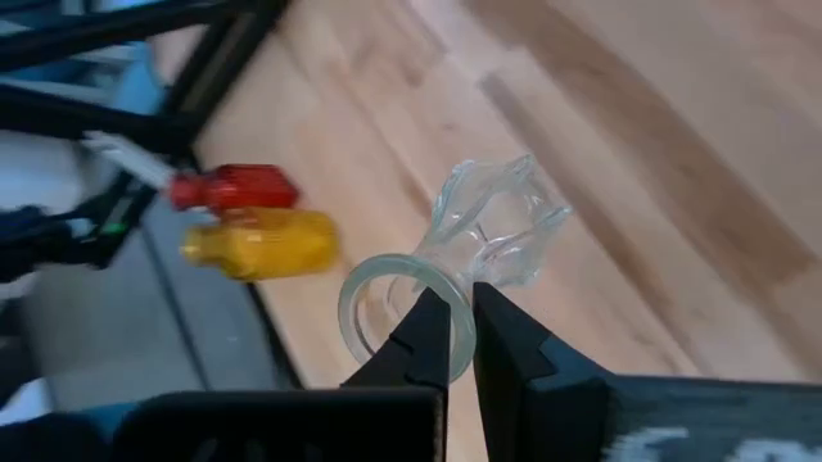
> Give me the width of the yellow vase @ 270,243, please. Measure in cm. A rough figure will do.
6 centimetres
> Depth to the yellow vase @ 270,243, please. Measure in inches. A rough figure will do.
14 inches
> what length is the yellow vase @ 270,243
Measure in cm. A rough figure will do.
13 centimetres
